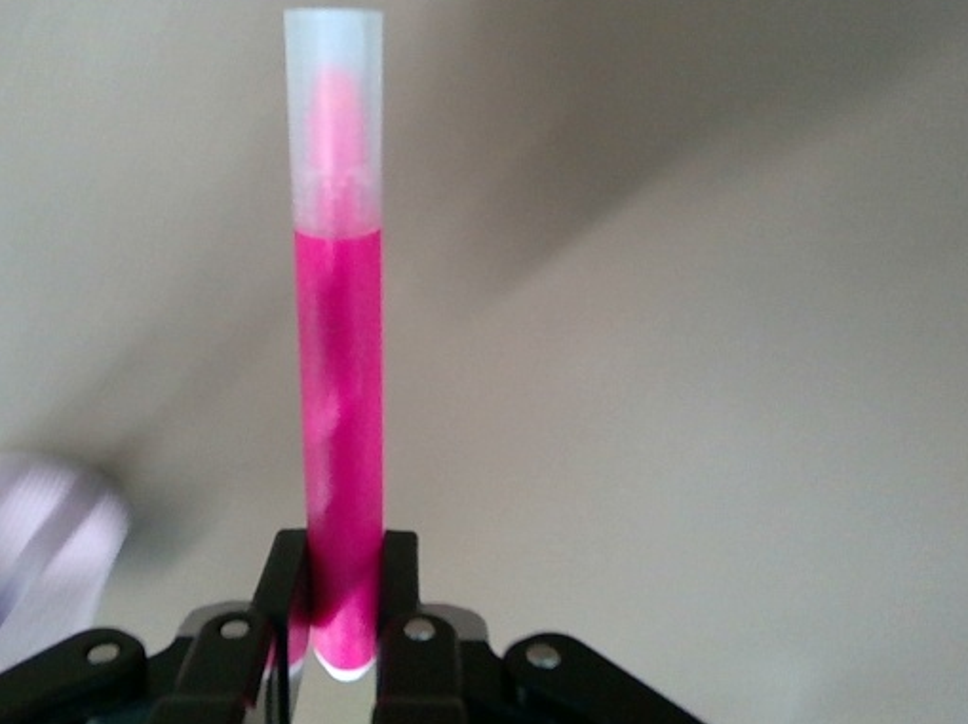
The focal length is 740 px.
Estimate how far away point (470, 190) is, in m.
0.25
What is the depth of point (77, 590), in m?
0.31
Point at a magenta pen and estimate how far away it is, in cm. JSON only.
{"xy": [331, 40], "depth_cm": 11.1}
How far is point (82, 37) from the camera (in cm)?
22.3
